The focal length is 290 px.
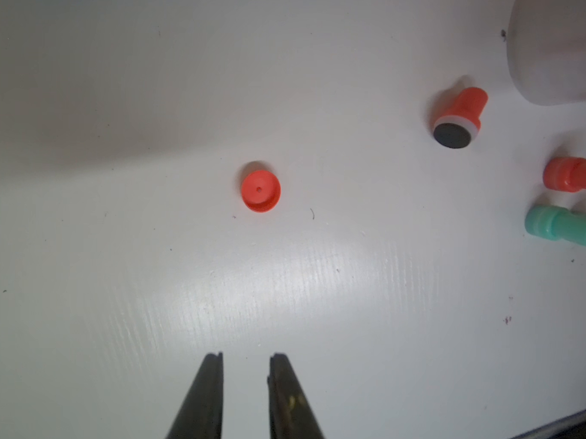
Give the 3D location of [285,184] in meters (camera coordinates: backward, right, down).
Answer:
(-0.197, -0.007, -0.023)

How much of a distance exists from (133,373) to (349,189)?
0.197 m

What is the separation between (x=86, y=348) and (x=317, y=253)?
0.560 feet

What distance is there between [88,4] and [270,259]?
18.0cm

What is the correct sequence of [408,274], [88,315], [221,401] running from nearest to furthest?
[221,401], [88,315], [408,274]

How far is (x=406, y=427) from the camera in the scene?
0.960 ft

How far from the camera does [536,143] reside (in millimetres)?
263

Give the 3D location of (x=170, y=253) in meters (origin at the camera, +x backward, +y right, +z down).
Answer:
(-0.181, -0.082, 0.021)

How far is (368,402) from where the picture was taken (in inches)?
10.62

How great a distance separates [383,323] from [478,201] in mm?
119

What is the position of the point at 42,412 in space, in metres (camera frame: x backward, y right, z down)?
(-0.175, -0.171, 0.124)

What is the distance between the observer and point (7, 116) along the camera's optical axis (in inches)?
5.21

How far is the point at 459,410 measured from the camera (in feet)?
1.019

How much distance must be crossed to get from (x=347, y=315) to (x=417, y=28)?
200 mm

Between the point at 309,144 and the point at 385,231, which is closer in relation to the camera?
the point at 309,144

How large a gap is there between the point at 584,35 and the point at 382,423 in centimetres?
30.2

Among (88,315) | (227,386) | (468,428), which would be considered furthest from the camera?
(468,428)

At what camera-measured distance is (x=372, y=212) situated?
226mm

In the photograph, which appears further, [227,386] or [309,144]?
[227,386]

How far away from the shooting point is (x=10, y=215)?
0.143 meters

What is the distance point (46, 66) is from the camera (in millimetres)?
134

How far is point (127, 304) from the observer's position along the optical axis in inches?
7.03

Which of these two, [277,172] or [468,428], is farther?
[468,428]
